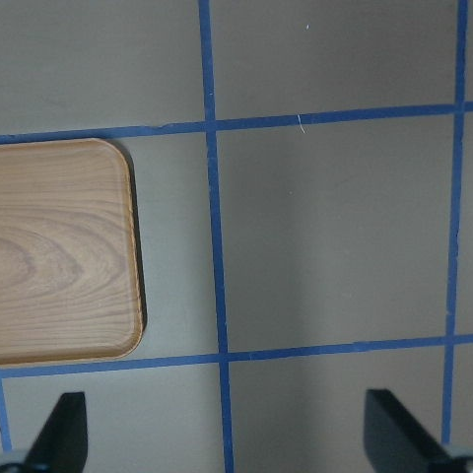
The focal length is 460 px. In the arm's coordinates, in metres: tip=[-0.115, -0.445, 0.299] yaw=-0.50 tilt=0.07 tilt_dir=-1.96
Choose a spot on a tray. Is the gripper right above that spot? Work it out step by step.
Tray: at (3, 263)
Spot straight below the gripper: (197, 243)
Error right in the picture: about -0.196 m
Error up in the picture: about -0.019 m
Picture right, in the arm's axes = (cos(yaw), sin(yaw)) = (cos(-0.50), sin(-0.50)) = (0.878, -0.479)
Picture up, in the arm's axes = (-sin(yaw), cos(yaw)) = (0.479, 0.878)
Move = error right * picture right + error up * picture up = -0.196 * (0.878, -0.479) + (-0.019) * (0.479, 0.878) = (-0.181, 0.077) m
Target = tip + move = (-0.115, -0.445) + (-0.181, 0.077) = (-0.296, -0.368) m
Distance to move = sqrt((-0.181)^2 + 0.077^2) = 0.197 m
Lined up (within 0.02 m)? 0.197 >= 0.02, so no
